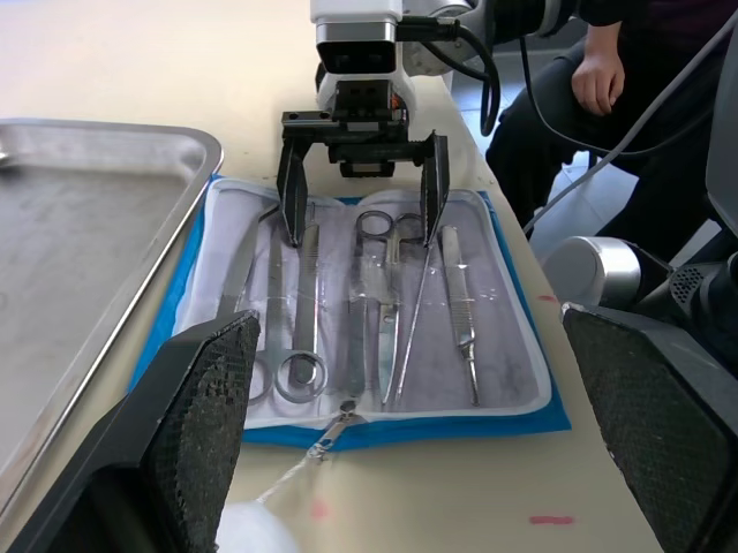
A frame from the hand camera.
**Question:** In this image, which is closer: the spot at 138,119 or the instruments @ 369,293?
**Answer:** The instruments @ 369,293.

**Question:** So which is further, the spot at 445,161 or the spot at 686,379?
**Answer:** The spot at 445,161.

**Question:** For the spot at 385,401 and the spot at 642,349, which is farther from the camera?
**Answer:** The spot at 385,401.

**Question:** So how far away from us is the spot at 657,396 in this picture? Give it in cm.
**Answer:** 7.0 cm.

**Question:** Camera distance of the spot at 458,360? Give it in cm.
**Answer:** 20.6 cm.

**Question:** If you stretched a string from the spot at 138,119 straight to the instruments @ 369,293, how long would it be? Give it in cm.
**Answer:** 26.8 cm.

